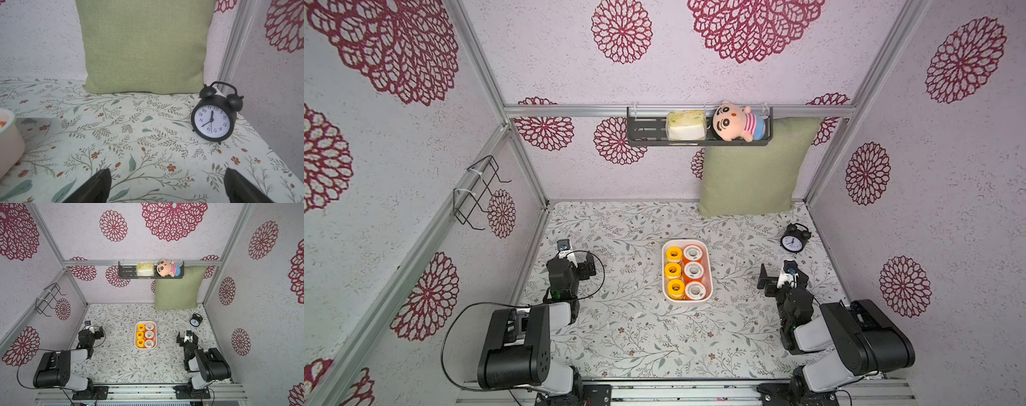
- What lateral offset do the fingertips have to make up to be aligned with the black alarm clock at (212, 120)?
- 0.091 m to the right
- How far in front of the end effector tip, along its axis, is the black alarm clock at (212, 120)?
- about 0.154 m
